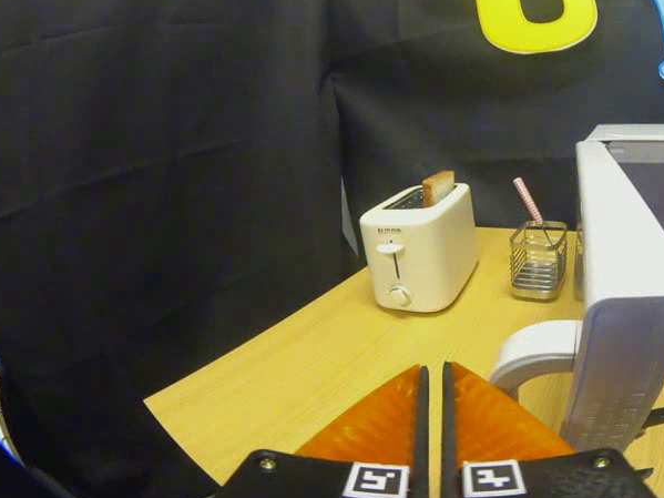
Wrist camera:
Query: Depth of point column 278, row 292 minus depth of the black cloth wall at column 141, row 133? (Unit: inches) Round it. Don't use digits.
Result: eleven inches
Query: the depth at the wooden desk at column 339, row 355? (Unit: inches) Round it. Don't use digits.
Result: eighteen inches
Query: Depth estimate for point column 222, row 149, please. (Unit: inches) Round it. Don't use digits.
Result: thirty inches
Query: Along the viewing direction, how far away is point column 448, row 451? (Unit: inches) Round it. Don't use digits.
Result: three inches
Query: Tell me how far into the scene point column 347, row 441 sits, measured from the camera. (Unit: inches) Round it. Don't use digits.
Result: four inches
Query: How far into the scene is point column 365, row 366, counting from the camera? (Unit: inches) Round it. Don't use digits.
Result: seventeen inches
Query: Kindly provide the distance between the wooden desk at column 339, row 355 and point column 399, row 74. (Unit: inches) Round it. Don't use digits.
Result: thirty inches
